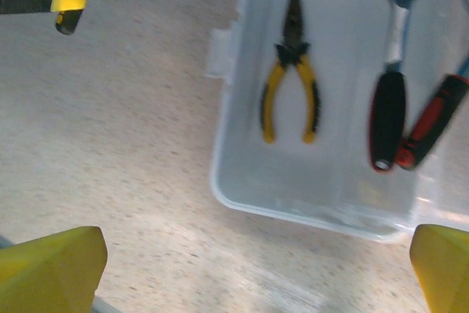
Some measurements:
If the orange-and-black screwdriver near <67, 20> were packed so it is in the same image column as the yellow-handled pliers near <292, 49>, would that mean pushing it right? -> yes
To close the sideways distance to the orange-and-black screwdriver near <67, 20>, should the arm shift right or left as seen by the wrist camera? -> left
